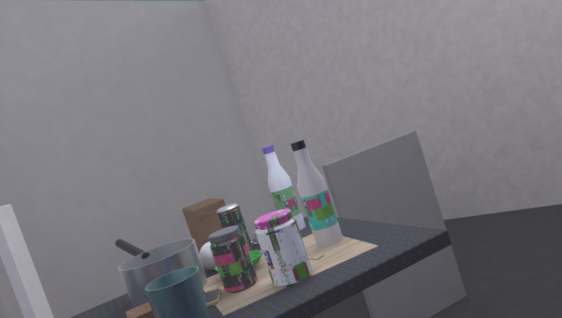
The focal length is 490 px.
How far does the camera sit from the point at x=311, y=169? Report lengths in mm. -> Along the camera's viewing axis, the point at x=311, y=169 is 1046 mm out.
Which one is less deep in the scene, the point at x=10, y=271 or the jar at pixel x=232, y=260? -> Of the point at x=10, y=271 and the jar at pixel x=232, y=260, the camera is closer to the jar at pixel x=232, y=260.
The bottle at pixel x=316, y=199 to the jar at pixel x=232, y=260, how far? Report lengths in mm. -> The real-world distance between the bottle at pixel x=316, y=199 and the jar at pixel x=232, y=260 is approximately 222 mm.
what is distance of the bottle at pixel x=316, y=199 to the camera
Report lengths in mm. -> The bottle at pixel x=316, y=199 sits 1037 mm from the camera.
